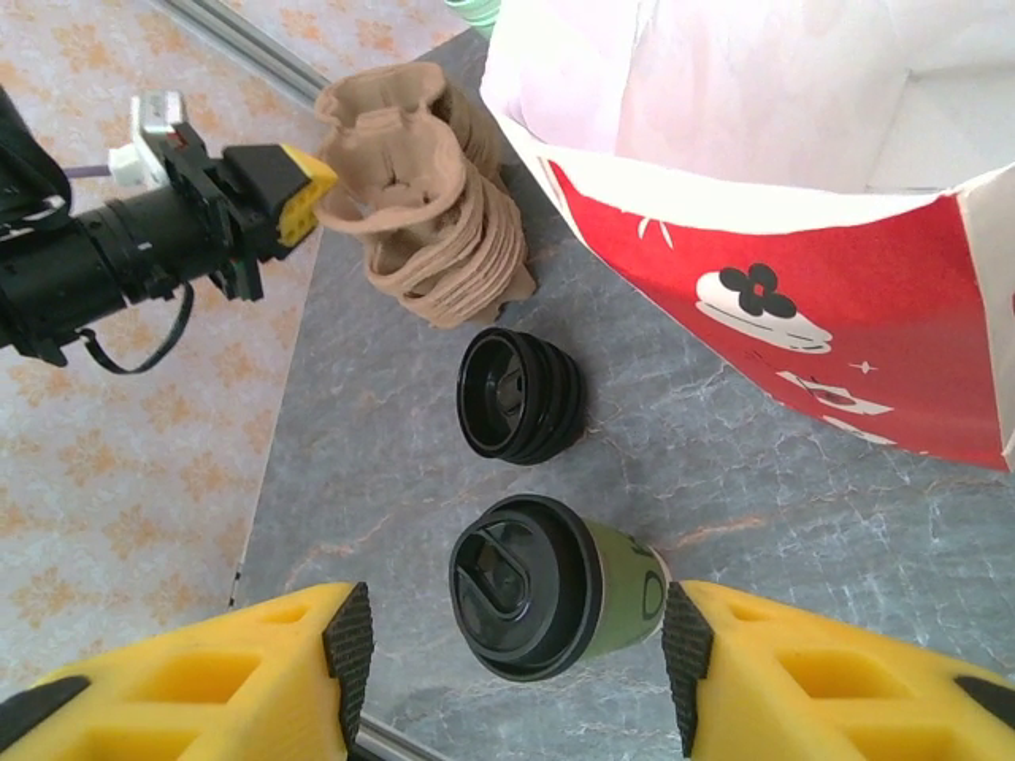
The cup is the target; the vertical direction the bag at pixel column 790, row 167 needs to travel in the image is down.
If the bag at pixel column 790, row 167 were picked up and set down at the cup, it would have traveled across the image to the left.
